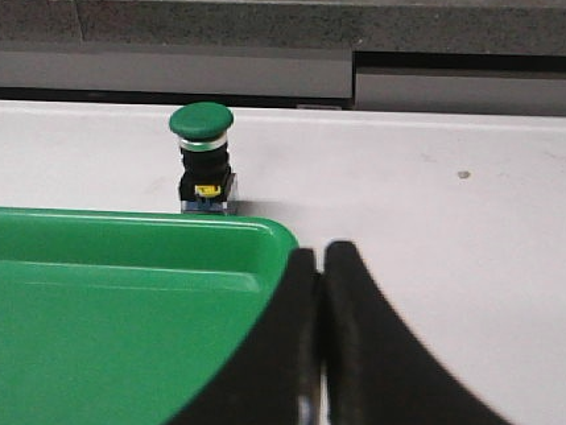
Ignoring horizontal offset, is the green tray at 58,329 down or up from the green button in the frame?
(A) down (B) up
(A) down
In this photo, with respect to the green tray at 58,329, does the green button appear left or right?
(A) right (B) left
(A) right
